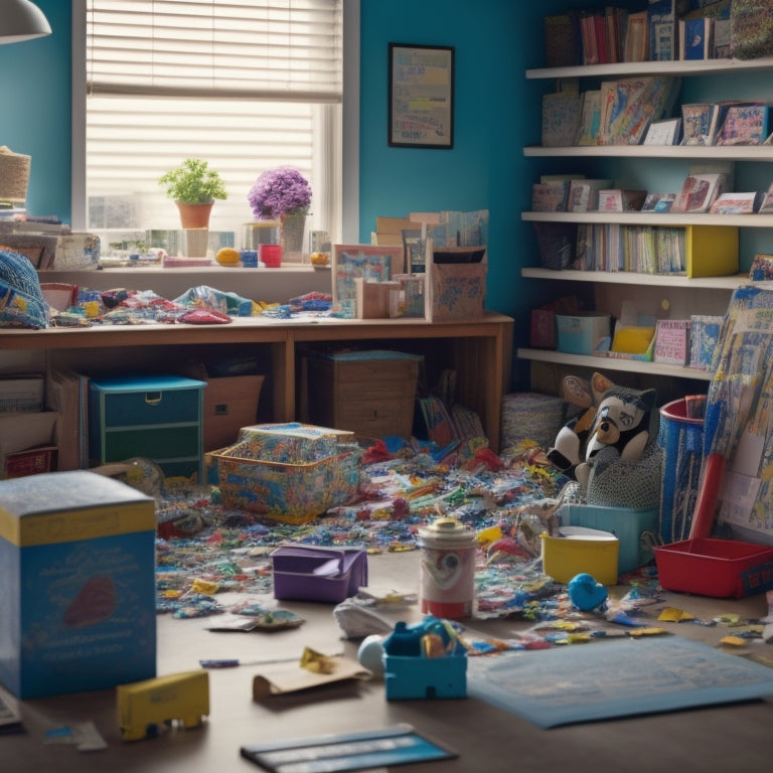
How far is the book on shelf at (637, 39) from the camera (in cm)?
598.0
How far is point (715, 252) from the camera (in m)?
5.68
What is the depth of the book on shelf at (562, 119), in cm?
641.8
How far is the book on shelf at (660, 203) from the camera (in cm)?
584.4
